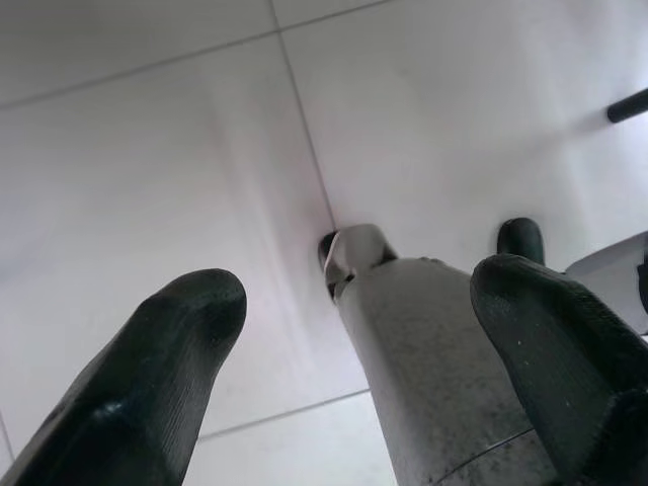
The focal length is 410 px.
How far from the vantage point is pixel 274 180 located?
2.029ft

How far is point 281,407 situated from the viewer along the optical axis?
2.087ft

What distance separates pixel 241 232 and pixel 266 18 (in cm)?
31.7

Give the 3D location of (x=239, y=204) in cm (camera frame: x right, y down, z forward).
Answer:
(-12.7, -5.8, 61.8)

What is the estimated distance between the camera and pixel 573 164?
641 mm

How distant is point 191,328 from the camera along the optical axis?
7.5cm

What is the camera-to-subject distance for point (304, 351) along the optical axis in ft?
2.079

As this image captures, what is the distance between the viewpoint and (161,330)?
69 mm

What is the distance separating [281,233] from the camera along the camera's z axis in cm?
62.3

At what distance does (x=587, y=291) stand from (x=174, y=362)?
7.3 cm

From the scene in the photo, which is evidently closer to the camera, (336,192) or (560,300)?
(560,300)

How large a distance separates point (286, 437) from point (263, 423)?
0.041 m

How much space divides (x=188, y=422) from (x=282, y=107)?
1.936 ft

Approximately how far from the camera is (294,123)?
0.615 metres

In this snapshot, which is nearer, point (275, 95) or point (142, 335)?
point (142, 335)

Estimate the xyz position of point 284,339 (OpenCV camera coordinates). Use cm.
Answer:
(-6.2, 14.7, 63.0)

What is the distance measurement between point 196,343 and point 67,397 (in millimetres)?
21

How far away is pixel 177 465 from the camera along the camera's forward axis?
0.227ft

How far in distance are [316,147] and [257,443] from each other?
1.510 feet

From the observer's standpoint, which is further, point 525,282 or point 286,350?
point 286,350

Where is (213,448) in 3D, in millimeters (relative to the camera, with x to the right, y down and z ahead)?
(-170, 314, 633)
